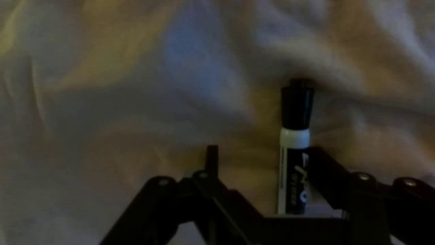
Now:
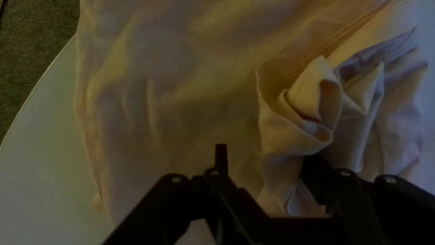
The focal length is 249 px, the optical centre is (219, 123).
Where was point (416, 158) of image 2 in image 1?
hidden
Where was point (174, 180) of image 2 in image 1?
on the gripper
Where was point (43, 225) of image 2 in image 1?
out of view
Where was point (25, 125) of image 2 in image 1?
out of view
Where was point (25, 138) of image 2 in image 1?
out of view
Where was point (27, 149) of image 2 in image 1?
out of view
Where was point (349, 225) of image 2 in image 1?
on the gripper
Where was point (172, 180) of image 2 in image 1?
on the gripper
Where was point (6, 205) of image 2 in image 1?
out of view
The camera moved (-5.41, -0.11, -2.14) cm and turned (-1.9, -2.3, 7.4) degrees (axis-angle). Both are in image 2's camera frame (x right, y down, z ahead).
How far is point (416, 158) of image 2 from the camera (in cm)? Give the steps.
In image 1: hidden, so can't triangulate
Depth ≈ 17.6 cm
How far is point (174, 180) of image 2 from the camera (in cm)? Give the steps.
In image 1: it moves with the camera, so can't triangulate
Depth ≈ 11.7 cm
